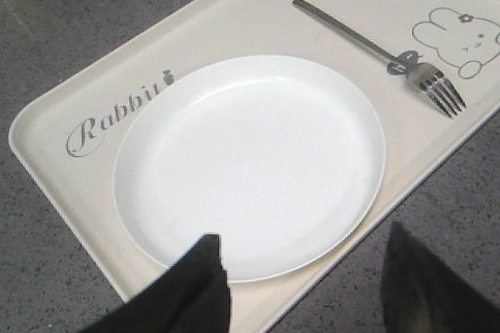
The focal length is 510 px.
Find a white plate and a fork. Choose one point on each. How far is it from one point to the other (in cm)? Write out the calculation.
White plate: at (257, 152), depth ≈ 36.4 cm
Fork: at (425, 76), depth ≈ 37.2 cm
Offset across the image ≈ 13.4 cm
Depth offset = 37.2 - 36.4 = 0.8 cm
Total distance = sqrt(offset across the image^2 + depth offset^2) = sqrt(13.4^2 + 0.8^2) = 13.4 cm
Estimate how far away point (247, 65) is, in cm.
39.9
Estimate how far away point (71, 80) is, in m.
0.415
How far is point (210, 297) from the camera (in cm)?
9.9
